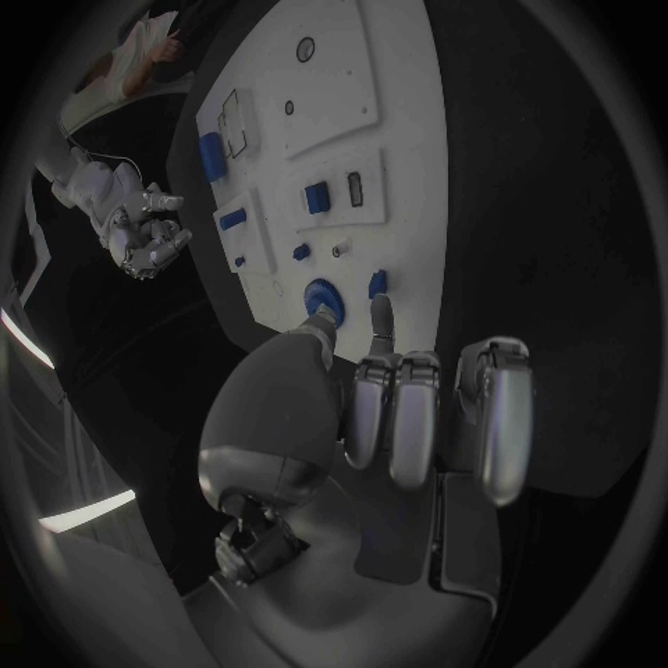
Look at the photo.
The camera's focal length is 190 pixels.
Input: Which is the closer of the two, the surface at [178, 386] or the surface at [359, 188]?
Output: The surface at [359, 188]
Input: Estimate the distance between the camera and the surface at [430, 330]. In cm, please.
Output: 18.2 centimetres
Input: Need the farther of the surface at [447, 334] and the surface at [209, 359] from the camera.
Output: The surface at [209, 359]
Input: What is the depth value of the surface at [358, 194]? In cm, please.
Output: 14.7 centimetres
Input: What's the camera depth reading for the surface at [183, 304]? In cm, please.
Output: 113.4 centimetres
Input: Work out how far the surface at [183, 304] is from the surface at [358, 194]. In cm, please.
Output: 153.4 centimetres
